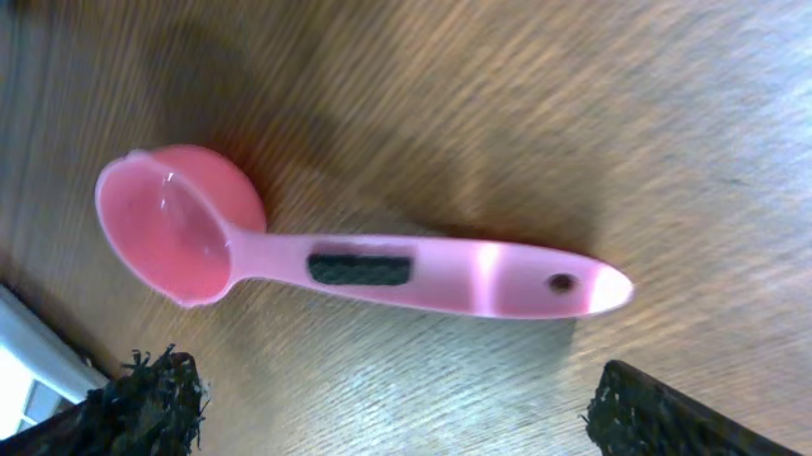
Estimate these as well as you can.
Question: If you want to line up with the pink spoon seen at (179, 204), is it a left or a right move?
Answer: The pink spoon seen at (179, 204) is positioned to the gripper's left.

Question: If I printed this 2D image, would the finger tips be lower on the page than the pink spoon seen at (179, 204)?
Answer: Yes.

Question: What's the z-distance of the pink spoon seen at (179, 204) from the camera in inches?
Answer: The camera is separated from the pink spoon seen at (179, 204) by 5.1 inches.

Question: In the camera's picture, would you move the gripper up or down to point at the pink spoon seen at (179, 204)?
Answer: Seen from the hand camera, aiming at the pink spoon seen at (179, 204) calls for a shift up.

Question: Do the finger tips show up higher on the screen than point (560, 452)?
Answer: Yes.

